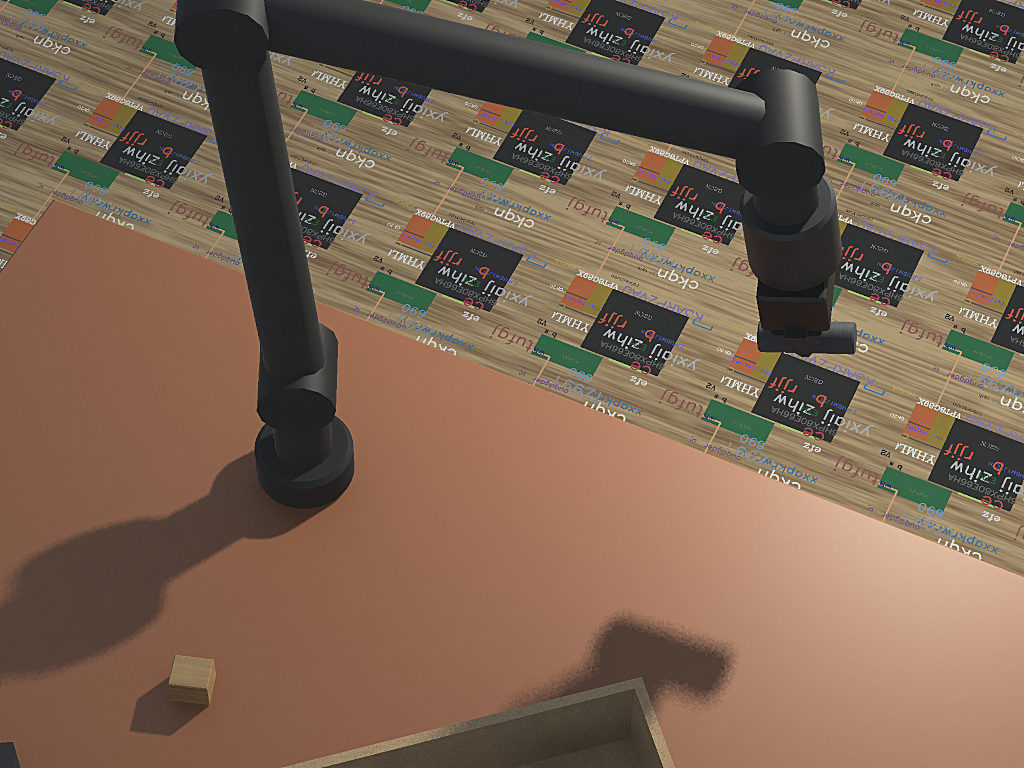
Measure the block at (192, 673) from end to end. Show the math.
Physical span ≈ 3.2 cm
Endpoints: (189, 702), (194, 657)
Apparent span = sqrt((194 - 189)^2 + (702 - 657)^2) = 45 px
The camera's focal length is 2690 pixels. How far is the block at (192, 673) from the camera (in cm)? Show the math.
Depth = focal length * physical span / apparent span = 2690 * 3.2 / 45 = 191.3 cm
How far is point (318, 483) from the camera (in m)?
2.015
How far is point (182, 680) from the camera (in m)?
1.925
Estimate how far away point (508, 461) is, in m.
2.068
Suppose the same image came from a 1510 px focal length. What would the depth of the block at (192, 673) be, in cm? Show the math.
Depth = focal length * physical span / apparent span = 1510 * 3.2 / 45 = 107.4 cm
